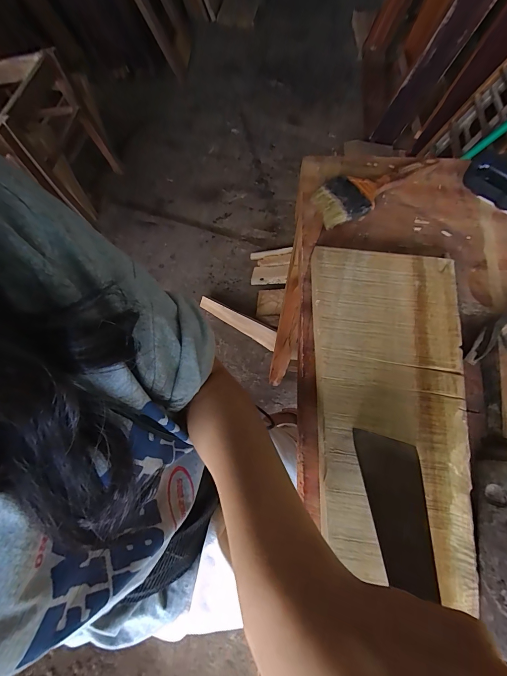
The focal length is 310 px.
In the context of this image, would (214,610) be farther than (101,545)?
Yes

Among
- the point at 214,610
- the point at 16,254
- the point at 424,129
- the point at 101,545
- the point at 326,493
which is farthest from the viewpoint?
the point at 424,129

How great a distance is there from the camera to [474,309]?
30.1 cm

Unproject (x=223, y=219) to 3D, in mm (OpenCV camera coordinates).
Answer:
(-150, -592, 1541)

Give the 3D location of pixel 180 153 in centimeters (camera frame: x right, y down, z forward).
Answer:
(-40.2, -102.0, 171.2)

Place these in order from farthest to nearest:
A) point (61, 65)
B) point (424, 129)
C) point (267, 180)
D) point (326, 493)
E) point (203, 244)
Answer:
point (424, 129)
point (267, 180)
point (203, 244)
point (61, 65)
point (326, 493)

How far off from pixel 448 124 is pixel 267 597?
2134 millimetres

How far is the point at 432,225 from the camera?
0.347m

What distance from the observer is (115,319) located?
19.0cm

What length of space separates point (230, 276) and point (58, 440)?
1.267 m

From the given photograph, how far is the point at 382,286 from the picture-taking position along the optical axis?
285 millimetres

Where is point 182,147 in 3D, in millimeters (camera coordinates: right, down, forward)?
(-394, -1055, 1712)

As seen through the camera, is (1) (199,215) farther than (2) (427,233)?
Yes

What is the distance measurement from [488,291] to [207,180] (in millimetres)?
1638

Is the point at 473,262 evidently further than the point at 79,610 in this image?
Yes

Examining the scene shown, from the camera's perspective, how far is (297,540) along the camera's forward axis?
0.146 m

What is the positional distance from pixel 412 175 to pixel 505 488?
33.3cm

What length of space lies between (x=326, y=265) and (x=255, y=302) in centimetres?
102.5

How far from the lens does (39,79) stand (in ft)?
3.564

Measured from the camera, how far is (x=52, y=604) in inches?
7.90

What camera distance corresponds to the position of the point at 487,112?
1430 millimetres

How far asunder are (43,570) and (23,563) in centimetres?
2.8

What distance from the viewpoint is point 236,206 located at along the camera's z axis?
5.144 ft
